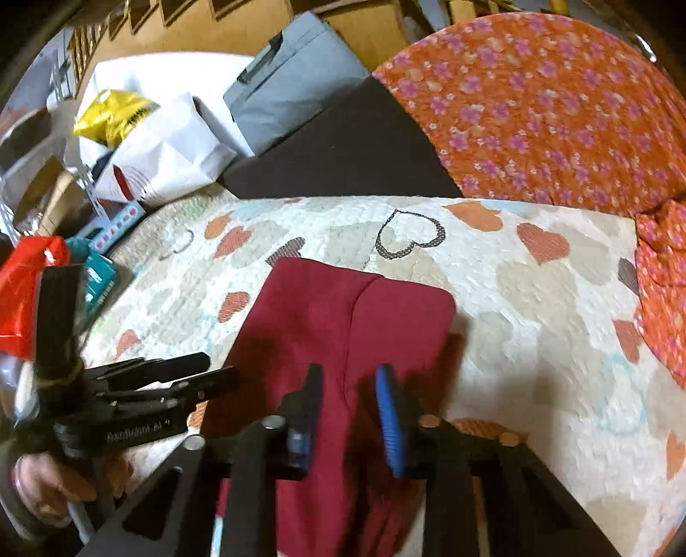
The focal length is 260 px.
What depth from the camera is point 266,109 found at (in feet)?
1.602

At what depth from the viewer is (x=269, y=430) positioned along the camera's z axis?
0.075m

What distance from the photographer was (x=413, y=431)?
76mm

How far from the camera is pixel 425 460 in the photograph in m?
0.066

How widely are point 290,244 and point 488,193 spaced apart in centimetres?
38.4

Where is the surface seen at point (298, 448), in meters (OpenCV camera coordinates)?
(-0.014, 0.045, 0.072)

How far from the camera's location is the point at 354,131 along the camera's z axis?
17.40 inches

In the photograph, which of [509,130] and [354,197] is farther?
[354,197]

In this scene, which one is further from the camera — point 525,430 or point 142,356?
point 142,356

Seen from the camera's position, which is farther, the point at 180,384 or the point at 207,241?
the point at 207,241

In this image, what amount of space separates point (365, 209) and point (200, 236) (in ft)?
1.310

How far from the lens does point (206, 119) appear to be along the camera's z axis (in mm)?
645

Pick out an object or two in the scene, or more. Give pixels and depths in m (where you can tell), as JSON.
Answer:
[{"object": "red packet", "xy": [22, 300]}, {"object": "grey bag", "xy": [292, 77], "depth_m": 0.419}]

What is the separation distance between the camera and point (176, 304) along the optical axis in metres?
0.421

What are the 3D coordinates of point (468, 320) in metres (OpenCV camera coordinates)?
(0.132, 0.018, 0.260)

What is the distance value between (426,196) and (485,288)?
0.921ft

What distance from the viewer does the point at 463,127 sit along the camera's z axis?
34.7 cm

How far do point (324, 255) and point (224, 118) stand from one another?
664 mm
